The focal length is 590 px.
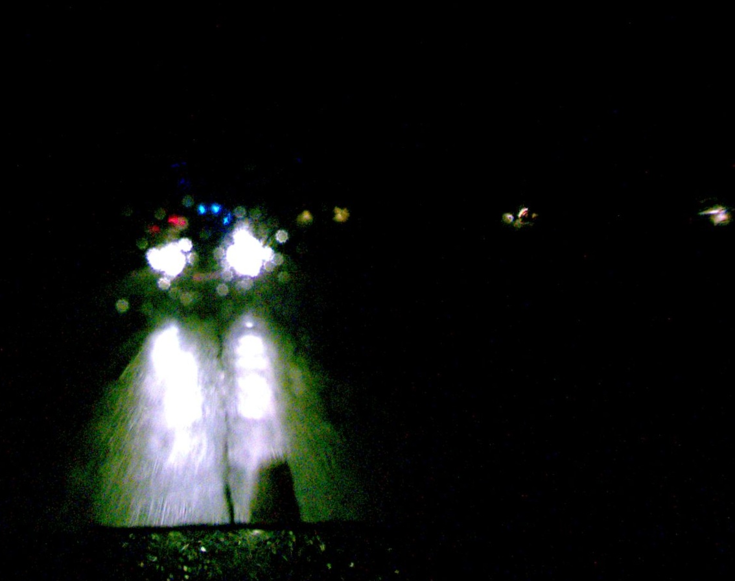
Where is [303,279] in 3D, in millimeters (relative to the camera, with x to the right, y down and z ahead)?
(-1828, -227, 15675)

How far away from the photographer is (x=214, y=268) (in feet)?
35.6

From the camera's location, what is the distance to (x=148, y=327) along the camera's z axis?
909 centimetres

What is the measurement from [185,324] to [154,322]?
114 cm

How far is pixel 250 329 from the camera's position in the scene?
882 cm

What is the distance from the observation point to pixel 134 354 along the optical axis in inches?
283

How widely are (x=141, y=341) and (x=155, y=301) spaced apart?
13.9 ft

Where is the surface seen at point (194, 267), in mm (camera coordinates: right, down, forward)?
(-3315, -366, 10732)

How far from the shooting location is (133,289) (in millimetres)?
14029

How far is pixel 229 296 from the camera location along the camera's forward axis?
41.6ft

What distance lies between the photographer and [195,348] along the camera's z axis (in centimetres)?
761

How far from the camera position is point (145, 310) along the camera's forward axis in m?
10.7

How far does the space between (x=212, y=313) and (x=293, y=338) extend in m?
3.12

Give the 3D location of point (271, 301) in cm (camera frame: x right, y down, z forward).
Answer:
(-199, 26, 1160)

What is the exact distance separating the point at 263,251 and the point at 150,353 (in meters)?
22.5

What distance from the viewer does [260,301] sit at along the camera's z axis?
11812mm
